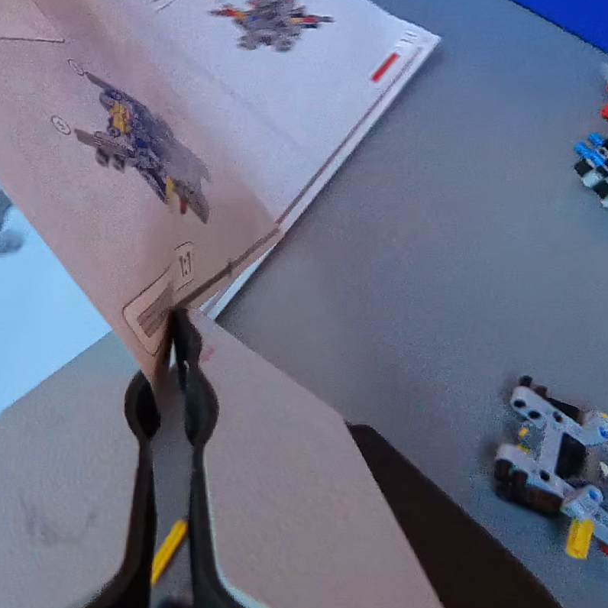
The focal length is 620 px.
Ranking the point at x=564, y=252 and the point at x=130, y=119 by distance from the camera, which comes out farther?

The point at x=564, y=252

hey which is further back, the point at x=480, y=467 or the point at x=457, y=237

The point at x=457, y=237

how far away is the point at x=522, y=167 from the camera in this shot
Report lengths in centimetres. Round it.

39cm

Work out how far the point at x=130, y=119 is from the point at x=480, y=467. Report lengths in centimetres. Round it.

21cm

need distance the point at x=564, y=252 to the point at x=457, y=237
Report lengths in centimetres. Round it.

7cm

